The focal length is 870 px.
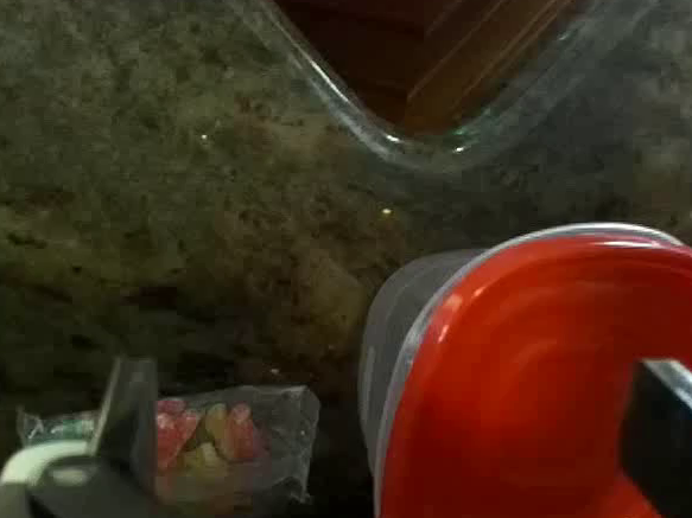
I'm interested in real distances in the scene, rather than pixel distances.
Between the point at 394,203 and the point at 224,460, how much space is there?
0.142 meters

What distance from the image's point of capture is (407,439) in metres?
0.333

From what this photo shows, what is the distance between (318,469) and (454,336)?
0.148m

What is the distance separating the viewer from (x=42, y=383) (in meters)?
0.361

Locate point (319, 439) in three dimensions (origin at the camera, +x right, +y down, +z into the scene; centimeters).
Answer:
(-1.4, 9.1, 43.5)

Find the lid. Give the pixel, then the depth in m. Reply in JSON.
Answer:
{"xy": [524, 368], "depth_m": 0.353}

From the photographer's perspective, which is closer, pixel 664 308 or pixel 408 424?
pixel 408 424

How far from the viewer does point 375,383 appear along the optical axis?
38.7 centimetres

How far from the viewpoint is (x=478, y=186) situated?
42.3 cm

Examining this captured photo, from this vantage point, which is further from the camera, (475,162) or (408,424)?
(475,162)

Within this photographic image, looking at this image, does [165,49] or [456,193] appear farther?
[456,193]

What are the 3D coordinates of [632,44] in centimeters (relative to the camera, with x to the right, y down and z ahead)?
(13.0, -9.9, 43.2)

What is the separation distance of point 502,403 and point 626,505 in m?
0.087

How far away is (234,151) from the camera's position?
1.194ft

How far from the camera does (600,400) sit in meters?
0.372

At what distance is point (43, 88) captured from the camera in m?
0.321

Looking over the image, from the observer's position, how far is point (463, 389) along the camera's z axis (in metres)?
0.341

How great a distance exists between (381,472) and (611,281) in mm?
115
